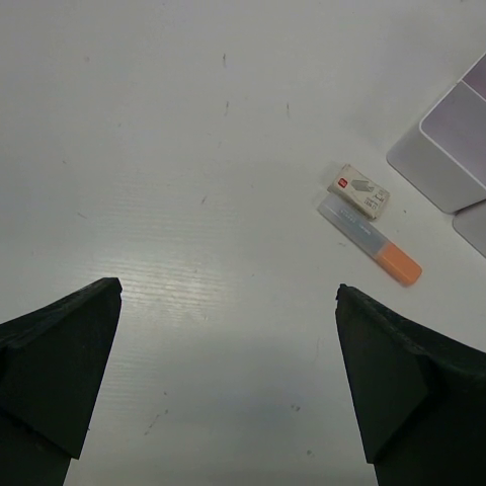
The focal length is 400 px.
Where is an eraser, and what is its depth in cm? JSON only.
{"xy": [350, 184], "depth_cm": 38.9}
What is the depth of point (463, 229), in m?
0.397
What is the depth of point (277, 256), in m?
0.385
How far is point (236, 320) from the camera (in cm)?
37.0
